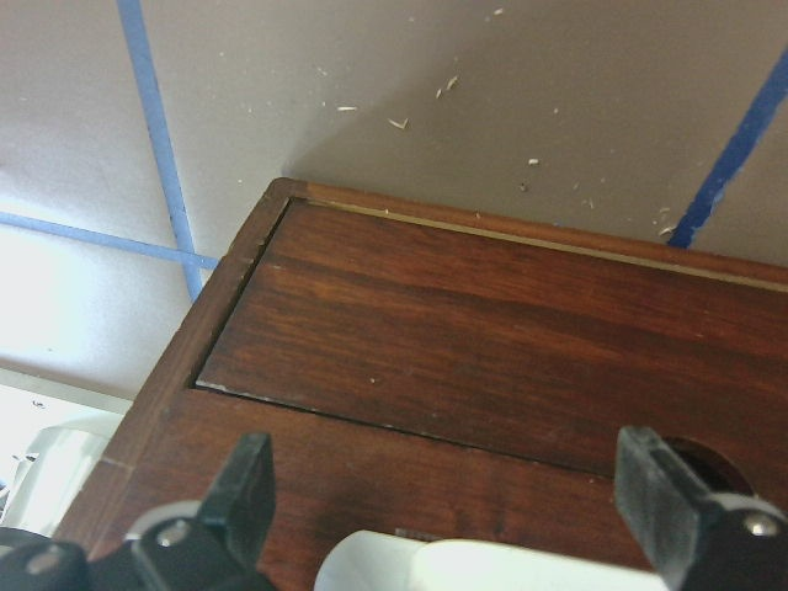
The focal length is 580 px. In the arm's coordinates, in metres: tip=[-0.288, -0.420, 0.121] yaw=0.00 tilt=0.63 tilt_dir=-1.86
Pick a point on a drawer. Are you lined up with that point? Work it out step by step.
Drawer: at (493, 357)
Where the gripper would land if lowered vertically: (493, 177)
Gap right in the picture ≈ 0.010 m
Gap up in the picture ≈ -0.019 m
Picture right, in the arm's axes = (cos(yaw), sin(yaw)) = (cos(0.00), sin(0.00)) = (1.000, 0.000)
Picture up, in the arm's axes = (-sin(yaw), cos(yaw)) = (0.000, 1.000)
Move = gap right × picture right + gap up × picture up = 0.010 × (1.000, 0.000) + (-0.019) × (0.000, 1.000) = (0.010, -0.019) m
Target = tip + move = (-0.288, -0.420) + (0.010, -0.019) = (-0.278, -0.439) m
Distance to move = √(0.010² + (-0.019)²) = 0.021 m
Lined up (within 0.02 m)? 0.021 ≥ 0.02, so no
